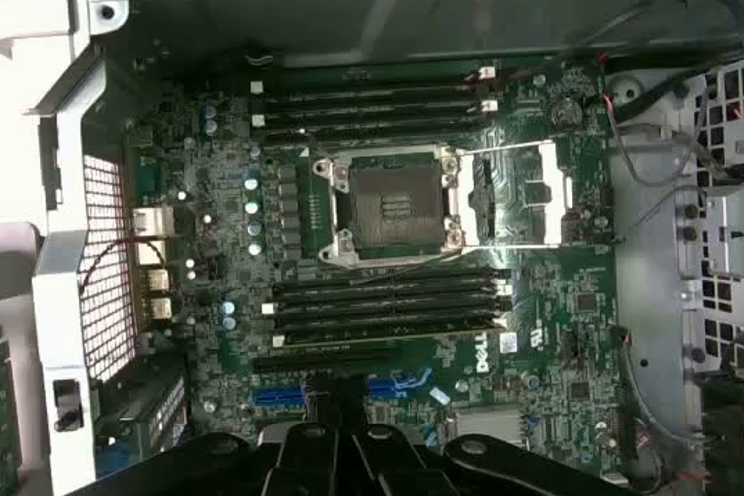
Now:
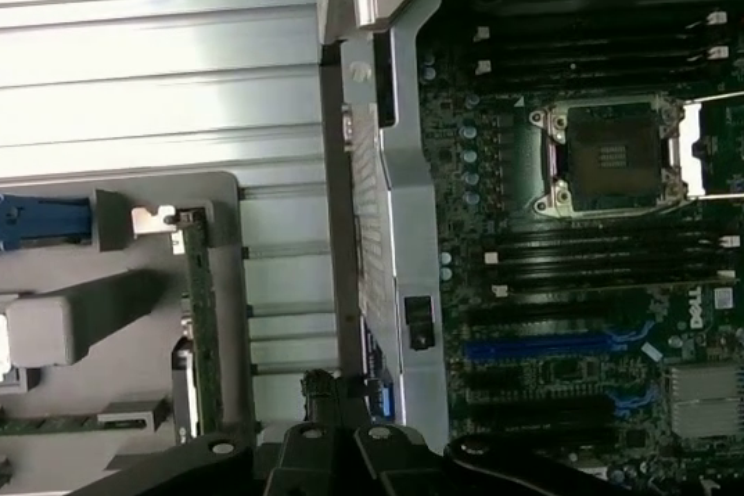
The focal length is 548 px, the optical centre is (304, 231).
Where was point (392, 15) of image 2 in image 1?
[48, 103]
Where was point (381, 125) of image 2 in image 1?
[49, 208]
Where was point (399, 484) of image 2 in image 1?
on the gripper
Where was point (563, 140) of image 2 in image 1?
[346, 190]
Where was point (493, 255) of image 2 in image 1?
[269, 306]
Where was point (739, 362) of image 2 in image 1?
[524, 404]
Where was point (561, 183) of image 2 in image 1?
[345, 232]
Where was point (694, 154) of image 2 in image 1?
[470, 204]
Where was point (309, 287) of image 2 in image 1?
hidden
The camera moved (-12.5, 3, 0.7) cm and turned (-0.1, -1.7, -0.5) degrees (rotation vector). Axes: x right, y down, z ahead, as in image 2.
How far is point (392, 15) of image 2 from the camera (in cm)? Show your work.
Match in image 1: (48, 103)
Lens distortion: small
Without the rotation = (48, 103) rotated by (0.1, 1.7, 0.5) degrees = (69, 102)
Disparity in x = 69 − 392 = -323 px
Pixels from centre = 69 − 304 = -235 px
Depth = (focal length × move right − pixels from centre × move ahead) ÷ disparity = (548 × (-12.5) − (-235) × 0.7) ÷ (-323) = (-6850 − (-164.5)) ÷ (-323) = -6685.5 ÷ (-323) = 20.7 cm
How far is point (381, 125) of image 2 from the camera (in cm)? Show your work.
Match in image 1: (49, 208)
Lens distortion: small
Without the rotation = (49, 208) rotated by (0.1, 1.7, 0.5) degrees = (69, 205)
Disparity in x = 69 − 381 = -312 px
Pixels from centre = 69 − 304 = -235 px
Depth = (focal length × move right − pixels from centre × move ahead) ÷ disparity = (548 × (-12.5) − (-235) × 0.7) ÷ (-312) = (-6850 − (-164.5)) ÷ (-312) = -6685.5 ÷ (-312) = 21.4 cm
